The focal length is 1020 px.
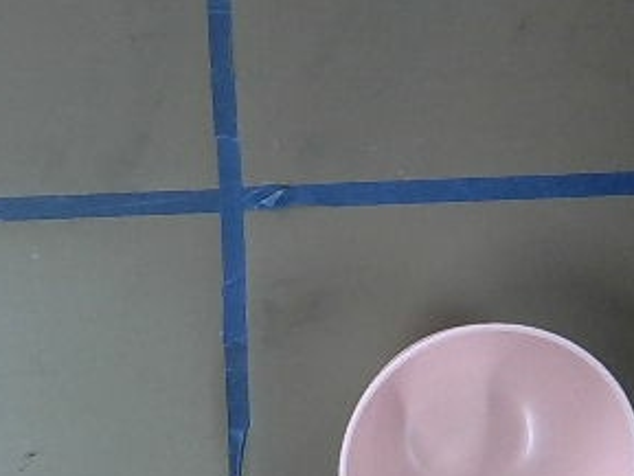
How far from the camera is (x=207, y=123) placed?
428 millimetres

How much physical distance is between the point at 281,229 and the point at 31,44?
126mm

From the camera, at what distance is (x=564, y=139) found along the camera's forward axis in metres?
0.436

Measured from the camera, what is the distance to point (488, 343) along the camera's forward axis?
1.405ft

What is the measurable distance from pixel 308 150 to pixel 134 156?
0.072 metres

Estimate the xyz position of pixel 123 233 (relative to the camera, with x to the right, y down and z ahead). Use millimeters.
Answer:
(-82, -2, 431)

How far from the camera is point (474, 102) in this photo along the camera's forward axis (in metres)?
0.432

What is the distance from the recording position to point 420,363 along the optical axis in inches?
17.26

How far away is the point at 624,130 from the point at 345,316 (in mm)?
141

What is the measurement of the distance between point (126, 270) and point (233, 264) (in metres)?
0.046

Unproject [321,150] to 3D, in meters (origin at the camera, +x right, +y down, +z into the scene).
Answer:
(0.002, -0.036, 0.431)

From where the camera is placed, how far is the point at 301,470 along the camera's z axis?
0.447 meters

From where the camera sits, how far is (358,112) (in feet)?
1.412

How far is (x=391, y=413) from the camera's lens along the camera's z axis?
1.436 ft

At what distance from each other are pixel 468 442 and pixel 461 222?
0.318 ft

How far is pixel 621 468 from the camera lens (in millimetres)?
402

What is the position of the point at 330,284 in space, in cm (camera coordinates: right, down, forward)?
(0.6, 2.0, 43.8)

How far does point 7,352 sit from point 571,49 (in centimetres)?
26.9
